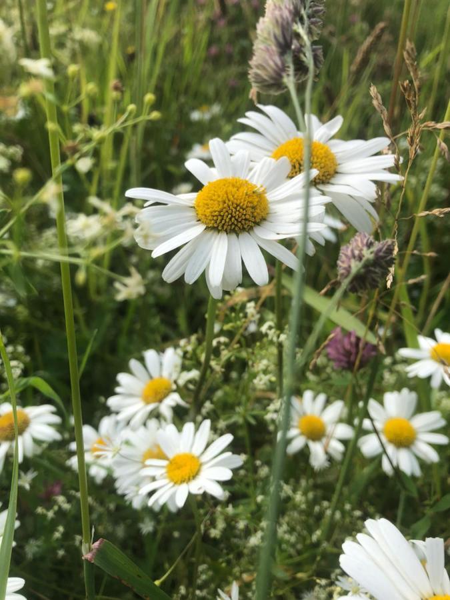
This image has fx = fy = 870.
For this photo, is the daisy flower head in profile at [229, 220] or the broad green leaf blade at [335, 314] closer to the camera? daisy flower head in profile
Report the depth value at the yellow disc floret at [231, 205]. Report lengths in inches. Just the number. 7.7
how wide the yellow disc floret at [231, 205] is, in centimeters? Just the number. 1.7
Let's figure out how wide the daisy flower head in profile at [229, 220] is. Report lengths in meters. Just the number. 0.044
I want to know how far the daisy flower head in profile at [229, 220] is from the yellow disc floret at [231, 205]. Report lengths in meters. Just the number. 0.004
